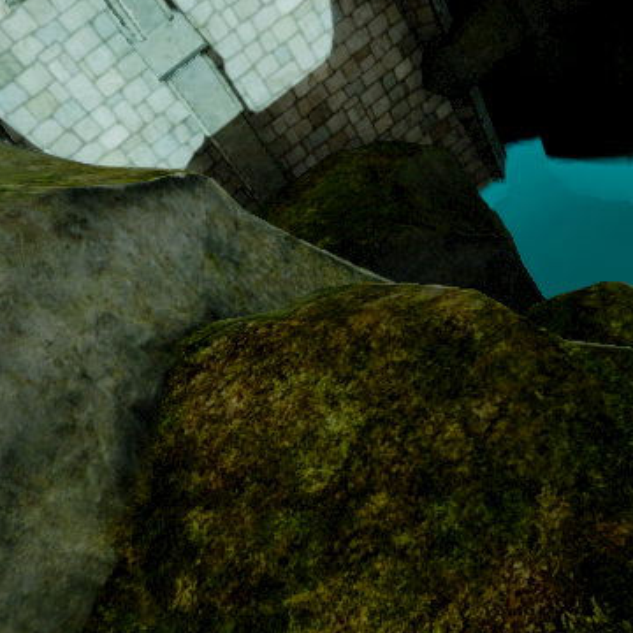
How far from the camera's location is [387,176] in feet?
28.1

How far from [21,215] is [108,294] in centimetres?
41

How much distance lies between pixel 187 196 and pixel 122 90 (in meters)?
7.06

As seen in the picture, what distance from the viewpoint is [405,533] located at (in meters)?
1.50

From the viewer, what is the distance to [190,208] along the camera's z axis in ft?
9.50

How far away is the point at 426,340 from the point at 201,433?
811mm

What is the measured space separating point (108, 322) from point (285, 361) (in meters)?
0.70

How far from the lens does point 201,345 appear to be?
88.9 inches

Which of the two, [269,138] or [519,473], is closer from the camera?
[519,473]

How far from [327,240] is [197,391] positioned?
609 cm

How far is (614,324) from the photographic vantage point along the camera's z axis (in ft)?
17.7

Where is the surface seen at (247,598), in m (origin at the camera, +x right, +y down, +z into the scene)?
(-0.18, 0.74, 1.55)

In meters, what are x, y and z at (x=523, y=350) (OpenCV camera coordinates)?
(0.63, 0.10, 1.70)

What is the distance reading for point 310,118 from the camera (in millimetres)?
10374

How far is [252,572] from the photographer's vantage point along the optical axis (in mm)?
1578

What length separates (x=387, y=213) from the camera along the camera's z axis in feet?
26.4

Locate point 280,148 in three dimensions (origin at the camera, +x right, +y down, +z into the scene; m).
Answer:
(-0.67, -3.20, 10.45)

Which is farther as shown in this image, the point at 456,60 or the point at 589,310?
the point at 456,60

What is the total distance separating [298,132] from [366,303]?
29.6 feet

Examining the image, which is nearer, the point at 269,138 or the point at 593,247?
the point at 269,138

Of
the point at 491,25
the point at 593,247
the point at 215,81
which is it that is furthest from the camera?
the point at 593,247

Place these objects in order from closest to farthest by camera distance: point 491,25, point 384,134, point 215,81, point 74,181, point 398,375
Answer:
1. point 398,375
2. point 74,181
3. point 215,81
4. point 491,25
5. point 384,134

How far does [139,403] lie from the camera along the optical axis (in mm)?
2039
